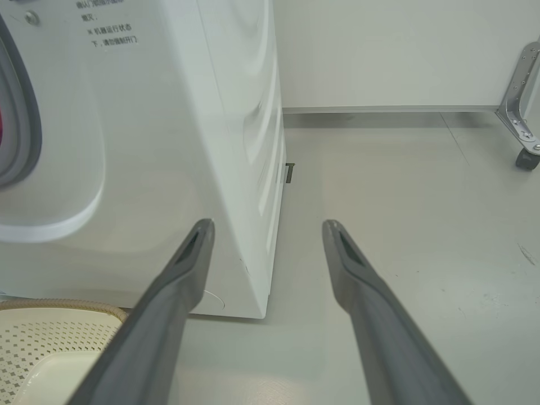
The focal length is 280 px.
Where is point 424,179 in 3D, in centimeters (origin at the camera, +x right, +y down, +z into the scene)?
(34.9, -5.3, 63.6)

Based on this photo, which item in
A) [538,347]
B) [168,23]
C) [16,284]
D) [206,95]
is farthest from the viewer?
[16,284]

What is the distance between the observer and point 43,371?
402mm

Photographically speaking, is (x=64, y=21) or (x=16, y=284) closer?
(x=64, y=21)

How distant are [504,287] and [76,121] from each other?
0.608 m

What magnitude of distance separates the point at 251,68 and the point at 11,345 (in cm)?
51.5

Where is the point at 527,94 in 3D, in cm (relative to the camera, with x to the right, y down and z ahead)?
(63.4, -26.5, 67.6)

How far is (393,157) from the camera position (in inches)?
27.61

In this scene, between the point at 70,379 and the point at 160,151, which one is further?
the point at 70,379

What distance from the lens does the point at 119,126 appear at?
7.31 inches

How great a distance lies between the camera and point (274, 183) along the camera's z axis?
514mm

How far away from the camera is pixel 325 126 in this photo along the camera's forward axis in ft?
2.723

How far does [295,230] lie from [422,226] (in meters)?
0.245

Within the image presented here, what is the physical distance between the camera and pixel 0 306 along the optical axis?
1.100ft

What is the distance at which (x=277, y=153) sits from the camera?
541 millimetres

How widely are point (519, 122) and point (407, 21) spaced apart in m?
0.362

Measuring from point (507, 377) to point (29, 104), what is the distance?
1.982ft

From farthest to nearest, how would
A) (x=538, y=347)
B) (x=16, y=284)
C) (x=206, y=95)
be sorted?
(x=16, y=284) → (x=538, y=347) → (x=206, y=95)

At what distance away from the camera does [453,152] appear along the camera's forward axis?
693mm

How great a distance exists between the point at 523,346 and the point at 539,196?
1.146 feet

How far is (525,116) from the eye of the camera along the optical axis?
0.701m

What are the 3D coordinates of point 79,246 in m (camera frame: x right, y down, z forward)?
(-0.223, 0.051, 0.306)

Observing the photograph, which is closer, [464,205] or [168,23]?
[168,23]
